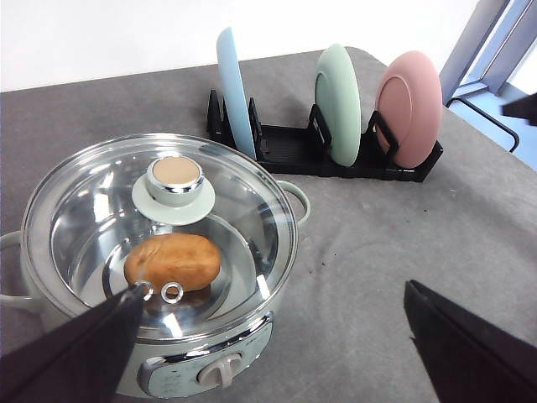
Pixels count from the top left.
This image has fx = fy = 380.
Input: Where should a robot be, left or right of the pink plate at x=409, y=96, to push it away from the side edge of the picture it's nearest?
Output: right
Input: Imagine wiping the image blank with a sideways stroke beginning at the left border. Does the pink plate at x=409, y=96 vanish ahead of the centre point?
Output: no
